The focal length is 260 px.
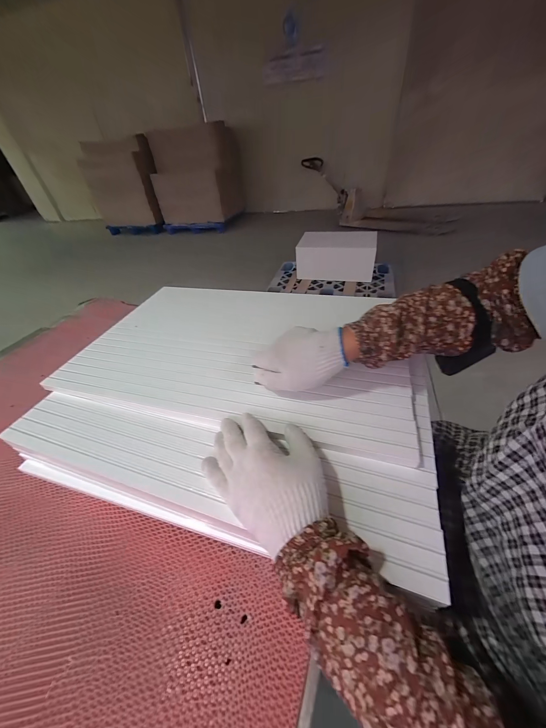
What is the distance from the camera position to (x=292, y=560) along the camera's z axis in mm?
212

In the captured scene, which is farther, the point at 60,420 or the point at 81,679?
the point at 60,420

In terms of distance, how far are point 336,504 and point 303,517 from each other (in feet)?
0.236

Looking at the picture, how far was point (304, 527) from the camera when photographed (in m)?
0.224

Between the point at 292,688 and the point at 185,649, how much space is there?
0.111m

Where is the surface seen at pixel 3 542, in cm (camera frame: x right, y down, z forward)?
(-37.0, 24.5, 36.1)

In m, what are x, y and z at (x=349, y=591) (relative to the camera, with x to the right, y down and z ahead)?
(0.058, 0.173, 0.200)

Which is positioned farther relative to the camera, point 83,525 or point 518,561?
point 83,525

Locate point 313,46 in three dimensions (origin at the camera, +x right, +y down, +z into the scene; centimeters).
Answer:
(27.7, -216.7, 179.6)

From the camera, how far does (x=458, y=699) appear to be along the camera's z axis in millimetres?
169

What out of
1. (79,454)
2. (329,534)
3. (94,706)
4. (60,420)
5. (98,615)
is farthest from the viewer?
(60,420)

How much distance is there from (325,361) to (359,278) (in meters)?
1.713

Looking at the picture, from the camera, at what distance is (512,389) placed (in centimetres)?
100.7

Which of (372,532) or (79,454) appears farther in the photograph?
(79,454)

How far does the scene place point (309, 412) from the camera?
36.2cm

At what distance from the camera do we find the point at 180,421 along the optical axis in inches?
15.05

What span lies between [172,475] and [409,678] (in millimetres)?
274

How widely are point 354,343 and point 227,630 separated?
344mm

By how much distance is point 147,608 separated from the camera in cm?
29.4

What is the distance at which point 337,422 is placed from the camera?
34.6 centimetres

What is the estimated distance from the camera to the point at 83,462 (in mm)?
359

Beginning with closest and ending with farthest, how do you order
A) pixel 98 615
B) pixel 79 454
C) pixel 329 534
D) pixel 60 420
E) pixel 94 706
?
pixel 329 534
pixel 94 706
pixel 98 615
pixel 79 454
pixel 60 420

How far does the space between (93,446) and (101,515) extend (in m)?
0.098
